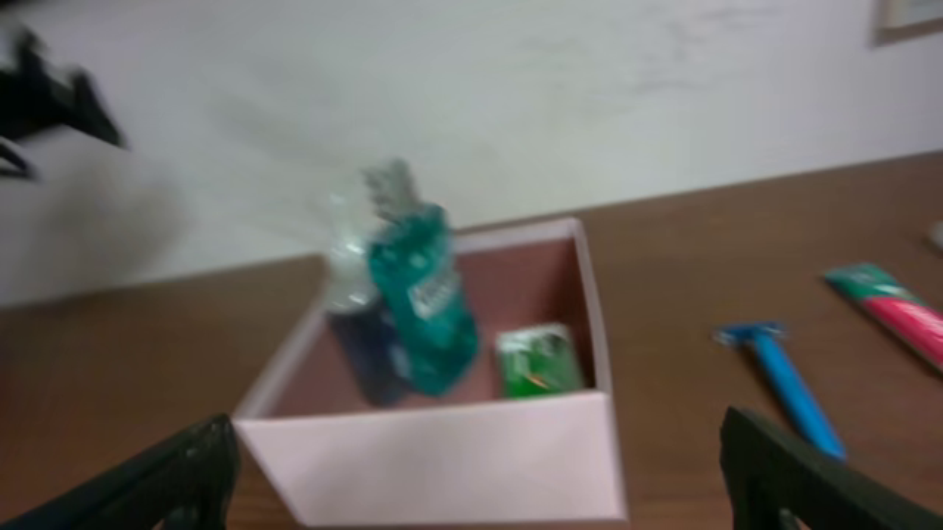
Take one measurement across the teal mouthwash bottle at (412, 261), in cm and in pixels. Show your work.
True span ≈ 17.2 cm
Edge pixels: (386, 164), (447, 390)
Span in pixels = √((447 - 386)² + (390 - 164)²) = 234 px
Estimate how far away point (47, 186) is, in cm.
70.0
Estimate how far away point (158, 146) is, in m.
0.65
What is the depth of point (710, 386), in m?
0.32
